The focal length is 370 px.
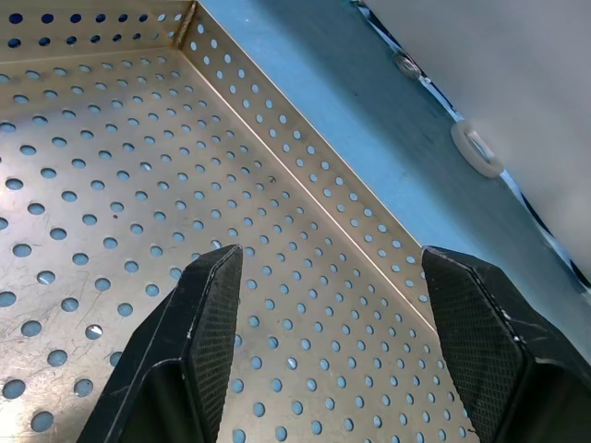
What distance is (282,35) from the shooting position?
1.151 feet

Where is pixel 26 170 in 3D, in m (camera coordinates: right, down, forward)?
(-0.121, -0.024, 0.164)

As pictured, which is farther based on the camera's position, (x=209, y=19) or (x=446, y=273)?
(x=209, y=19)

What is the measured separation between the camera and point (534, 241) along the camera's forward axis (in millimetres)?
456

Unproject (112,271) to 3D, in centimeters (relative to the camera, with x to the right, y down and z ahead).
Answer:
(-8.0, 2.2, 16.1)

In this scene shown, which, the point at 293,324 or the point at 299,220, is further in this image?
the point at 299,220

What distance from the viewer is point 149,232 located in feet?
0.59

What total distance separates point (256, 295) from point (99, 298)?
76 mm

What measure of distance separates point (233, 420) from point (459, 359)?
11.3 centimetres

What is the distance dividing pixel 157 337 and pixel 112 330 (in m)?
0.10

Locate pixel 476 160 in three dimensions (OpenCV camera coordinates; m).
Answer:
(0.243, -0.081, 0.469)

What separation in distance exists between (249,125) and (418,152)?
21.0 cm

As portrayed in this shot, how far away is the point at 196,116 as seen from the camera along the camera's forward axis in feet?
0.80

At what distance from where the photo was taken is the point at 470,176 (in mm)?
443

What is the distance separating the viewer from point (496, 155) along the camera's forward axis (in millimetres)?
496

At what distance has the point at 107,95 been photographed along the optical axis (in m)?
0.21

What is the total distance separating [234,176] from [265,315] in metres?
0.09

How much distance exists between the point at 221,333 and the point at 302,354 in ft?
0.40

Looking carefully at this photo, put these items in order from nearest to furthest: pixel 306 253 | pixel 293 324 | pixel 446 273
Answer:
1. pixel 446 273
2. pixel 293 324
3. pixel 306 253

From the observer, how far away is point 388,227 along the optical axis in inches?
9.75

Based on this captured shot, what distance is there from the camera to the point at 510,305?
0.224ft

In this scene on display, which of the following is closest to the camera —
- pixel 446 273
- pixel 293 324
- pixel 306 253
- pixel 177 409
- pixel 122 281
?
pixel 177 409

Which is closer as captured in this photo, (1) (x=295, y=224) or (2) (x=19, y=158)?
(2) (x=19, y=158)
